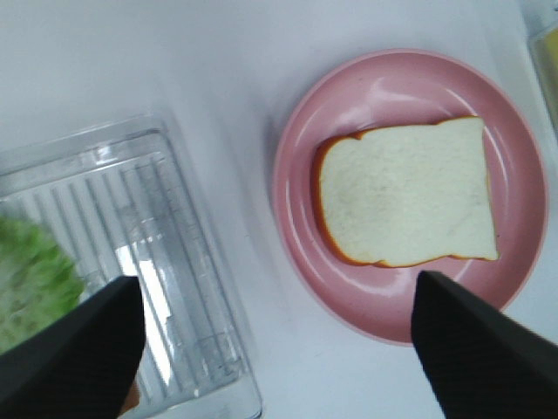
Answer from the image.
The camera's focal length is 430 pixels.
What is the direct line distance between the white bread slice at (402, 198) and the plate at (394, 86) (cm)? 9 cm
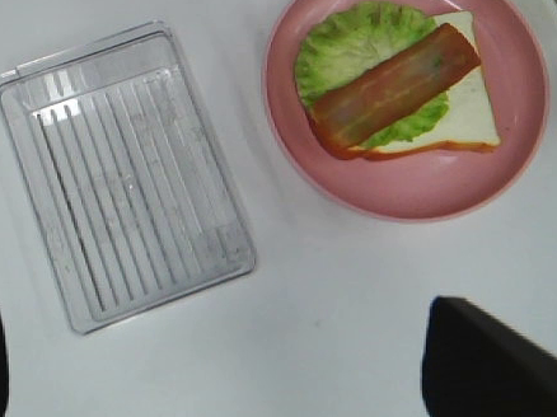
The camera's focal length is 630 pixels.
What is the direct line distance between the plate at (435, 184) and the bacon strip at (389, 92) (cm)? 8 cm
